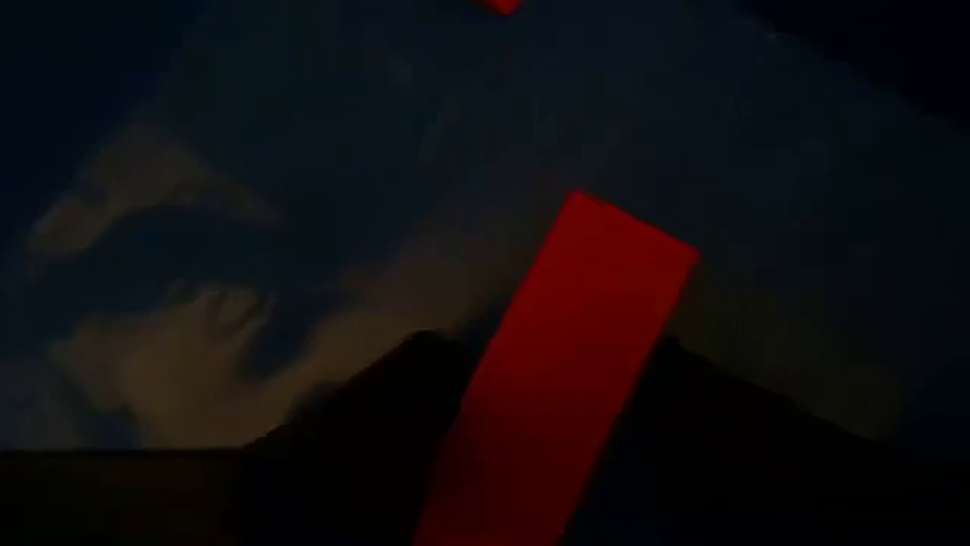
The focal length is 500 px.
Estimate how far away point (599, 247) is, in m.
0.103
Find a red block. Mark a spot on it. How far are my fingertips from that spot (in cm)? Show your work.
Where the fingertips would meet: at (536, 359), depth ≈ 10.9 cm
Red block: at (594, 301), depth ≈ 10.1 cm
Forward = object depth − fingertip depth = 10.1 − 10.9 = -0.8 cm
Right of the fingertips ≈ 1.1 cm
Down from the fingertips ≈ -1.3 cm
Total distance = √(forward² + right² + down²) = √((-0.8)² + 1.1² + (-1.3)²) = 1.9 cm
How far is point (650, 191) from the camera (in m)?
0.118
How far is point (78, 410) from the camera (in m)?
0.120
